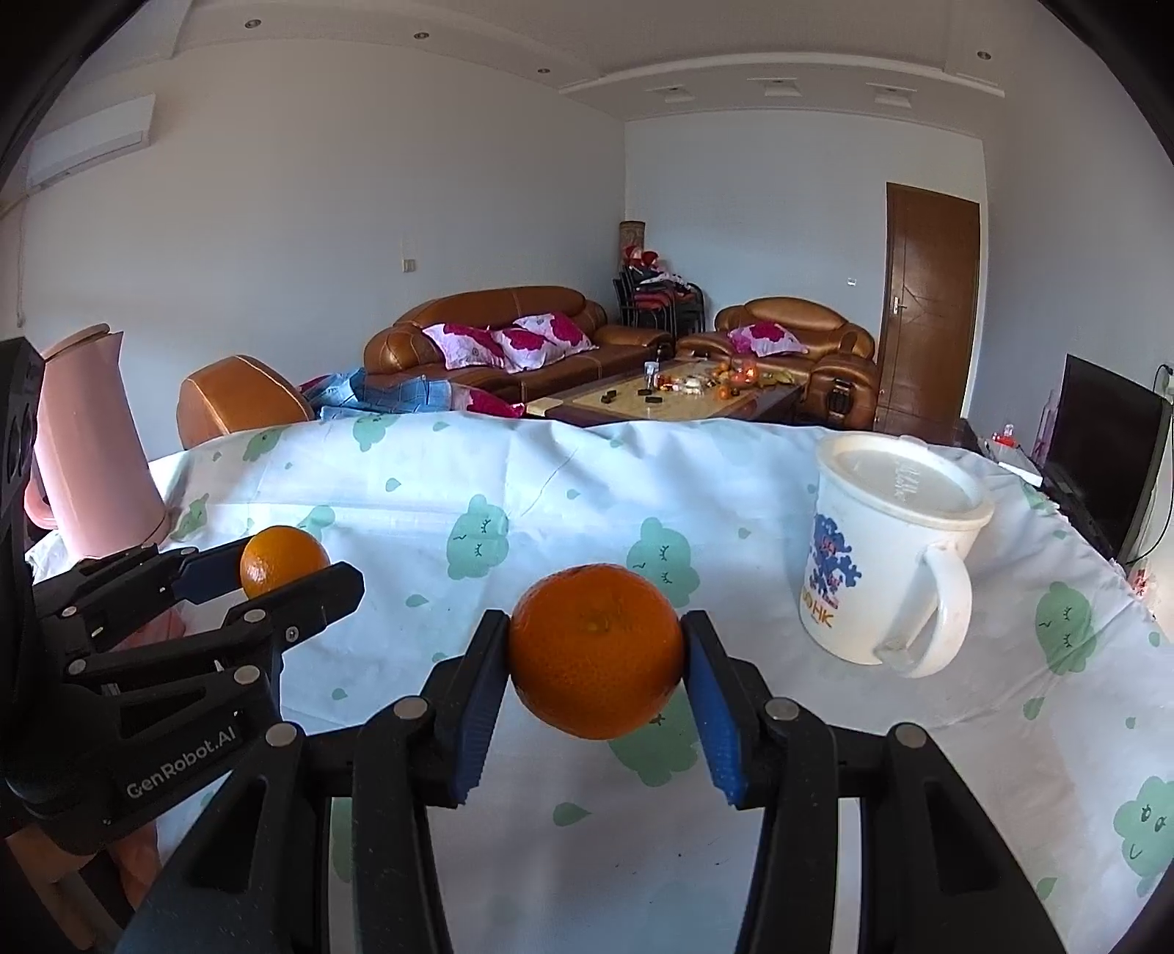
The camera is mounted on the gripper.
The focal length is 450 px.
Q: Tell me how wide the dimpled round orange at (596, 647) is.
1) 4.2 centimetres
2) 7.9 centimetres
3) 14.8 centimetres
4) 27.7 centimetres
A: 1
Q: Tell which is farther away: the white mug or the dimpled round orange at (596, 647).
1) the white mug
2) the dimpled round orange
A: 1
